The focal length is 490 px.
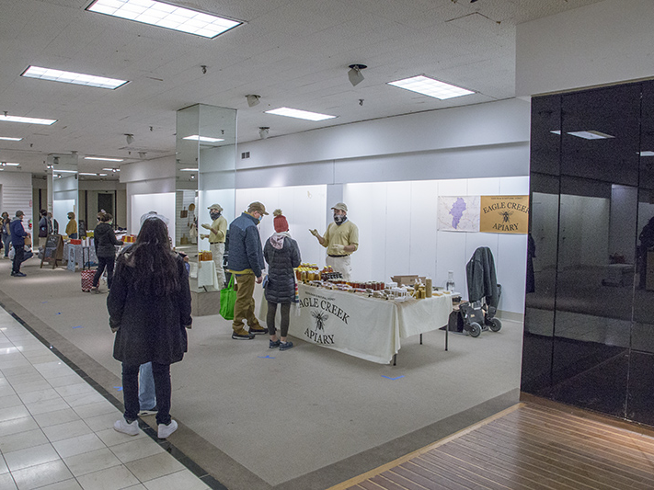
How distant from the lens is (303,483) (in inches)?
122

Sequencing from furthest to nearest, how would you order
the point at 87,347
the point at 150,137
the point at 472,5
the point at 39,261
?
the point at 39,261 > the point at 150,137 > the point at 87,347 > the point at 472,5

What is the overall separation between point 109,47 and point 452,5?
11.3 feet

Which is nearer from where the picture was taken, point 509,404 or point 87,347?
point 509,404

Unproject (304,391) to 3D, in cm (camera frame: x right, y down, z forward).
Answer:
(-21, 139, 470)

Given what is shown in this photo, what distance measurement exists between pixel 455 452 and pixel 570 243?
207 centimetres

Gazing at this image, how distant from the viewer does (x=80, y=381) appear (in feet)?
15.6

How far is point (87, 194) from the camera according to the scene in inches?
1023

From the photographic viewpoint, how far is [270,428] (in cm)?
386

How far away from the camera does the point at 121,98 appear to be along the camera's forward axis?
7468 mm

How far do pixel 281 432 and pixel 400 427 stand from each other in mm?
952

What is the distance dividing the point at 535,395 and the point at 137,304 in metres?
3.45

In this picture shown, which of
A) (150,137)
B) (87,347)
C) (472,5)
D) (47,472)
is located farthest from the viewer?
(150,137)

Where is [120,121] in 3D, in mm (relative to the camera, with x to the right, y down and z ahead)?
(-3995, -2378, 9425)

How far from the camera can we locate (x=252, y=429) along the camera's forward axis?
383 cm

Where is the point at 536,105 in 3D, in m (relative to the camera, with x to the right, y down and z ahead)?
(1.85, -1.23, 4.41)

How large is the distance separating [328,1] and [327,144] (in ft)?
20.1

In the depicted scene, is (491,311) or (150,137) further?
(150,137)

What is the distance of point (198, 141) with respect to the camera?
7.75m

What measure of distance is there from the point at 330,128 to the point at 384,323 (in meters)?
5.71

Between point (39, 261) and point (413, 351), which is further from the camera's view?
point (39, 261)

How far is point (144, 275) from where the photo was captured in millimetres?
3352

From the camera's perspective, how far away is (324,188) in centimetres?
1099
